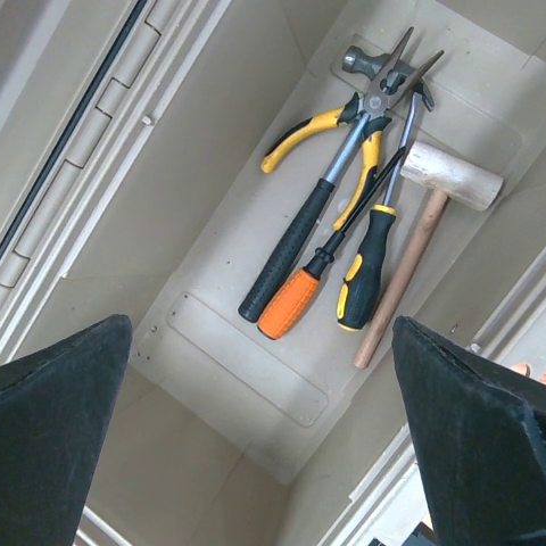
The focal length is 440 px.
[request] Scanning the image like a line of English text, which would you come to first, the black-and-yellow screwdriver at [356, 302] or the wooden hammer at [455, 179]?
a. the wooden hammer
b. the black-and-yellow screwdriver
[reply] b
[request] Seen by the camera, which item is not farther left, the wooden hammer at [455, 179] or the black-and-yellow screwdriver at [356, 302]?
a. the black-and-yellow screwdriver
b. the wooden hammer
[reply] b
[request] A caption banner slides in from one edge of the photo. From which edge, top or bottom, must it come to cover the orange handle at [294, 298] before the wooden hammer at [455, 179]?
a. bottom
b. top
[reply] a
